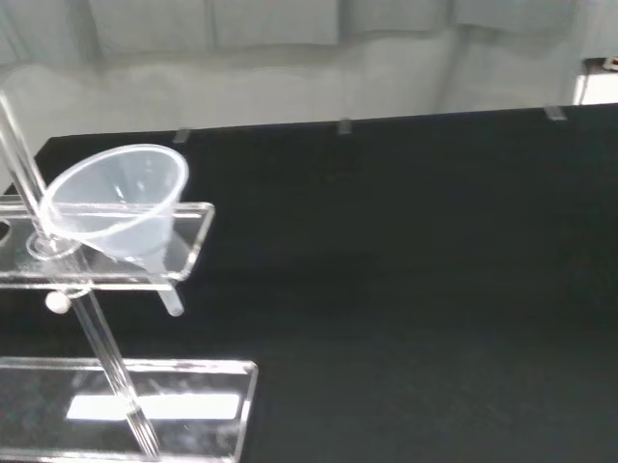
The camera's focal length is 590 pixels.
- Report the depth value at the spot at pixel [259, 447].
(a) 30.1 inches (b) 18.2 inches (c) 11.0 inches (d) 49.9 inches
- (b) 18.2 inches
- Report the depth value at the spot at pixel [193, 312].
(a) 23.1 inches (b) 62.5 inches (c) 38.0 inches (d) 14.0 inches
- (a) 23.1 inches
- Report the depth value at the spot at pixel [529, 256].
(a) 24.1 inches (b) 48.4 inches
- (a) 24.1 inches
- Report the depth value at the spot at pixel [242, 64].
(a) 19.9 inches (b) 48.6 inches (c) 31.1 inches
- (b) 48.6 inches
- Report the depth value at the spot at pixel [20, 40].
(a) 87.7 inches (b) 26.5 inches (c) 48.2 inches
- (c) 48.2 inches
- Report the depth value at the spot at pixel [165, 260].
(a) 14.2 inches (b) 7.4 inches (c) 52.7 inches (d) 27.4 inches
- (a) 14.2 inches
